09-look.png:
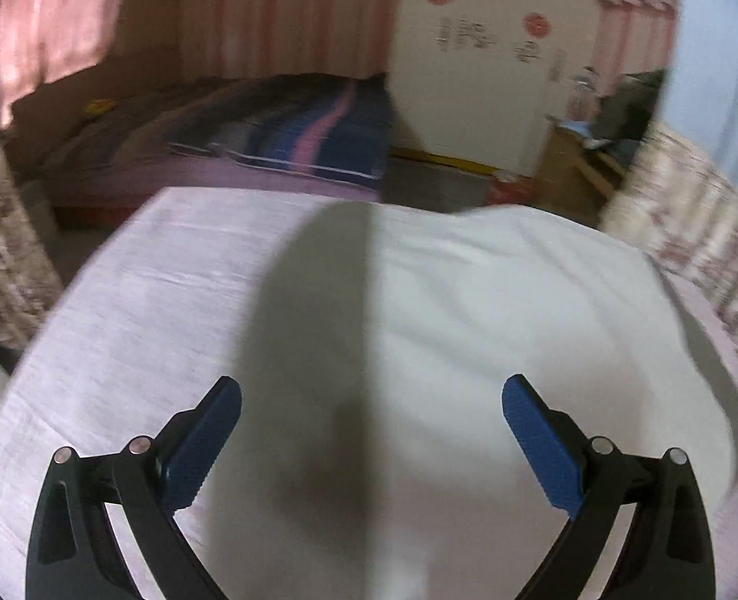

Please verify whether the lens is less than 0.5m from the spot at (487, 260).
yes

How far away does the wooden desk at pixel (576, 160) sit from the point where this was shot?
1.35m.

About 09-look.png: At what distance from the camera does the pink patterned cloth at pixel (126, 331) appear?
The camera is 0.22m from the pink patterned cloth at pixel (126, 331).

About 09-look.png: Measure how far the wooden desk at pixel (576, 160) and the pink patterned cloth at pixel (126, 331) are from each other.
It comes to 1.92m.

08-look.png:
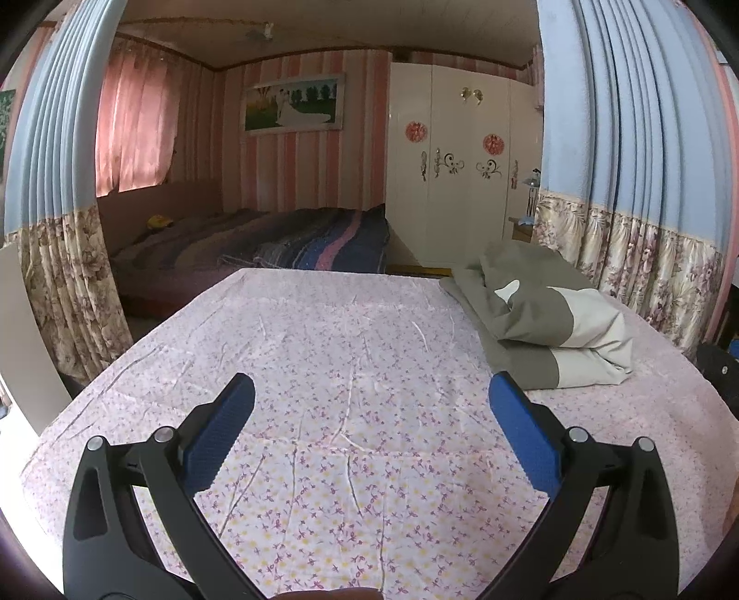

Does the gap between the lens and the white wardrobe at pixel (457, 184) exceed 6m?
no

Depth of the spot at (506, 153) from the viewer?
2.32m from the camera.

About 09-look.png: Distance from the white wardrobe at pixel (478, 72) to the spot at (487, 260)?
Best guess: 2.35m.

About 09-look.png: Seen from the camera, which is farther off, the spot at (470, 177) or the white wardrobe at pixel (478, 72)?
The spot at (470, 177), by depth.

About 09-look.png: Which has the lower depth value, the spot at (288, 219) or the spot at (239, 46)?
The spot at (288, 219) sits closer.

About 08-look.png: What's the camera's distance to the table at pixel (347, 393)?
It's roughly 0.30m from the lens.

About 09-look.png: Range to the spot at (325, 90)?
The camera is 1.80m from the spot at (325, 90).

